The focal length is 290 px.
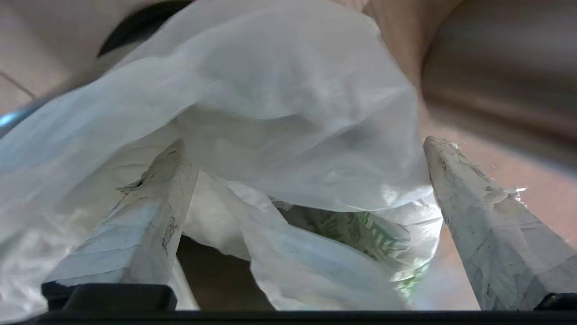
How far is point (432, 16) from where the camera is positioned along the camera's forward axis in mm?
415

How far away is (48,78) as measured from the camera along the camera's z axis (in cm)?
31.2

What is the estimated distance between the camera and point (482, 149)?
0.58m

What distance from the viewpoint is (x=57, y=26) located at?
0.968 feet

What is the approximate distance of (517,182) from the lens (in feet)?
2.25

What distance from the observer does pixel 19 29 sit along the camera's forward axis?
11.35 inches

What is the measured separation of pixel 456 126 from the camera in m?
0.47

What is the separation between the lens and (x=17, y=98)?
12.29 inches
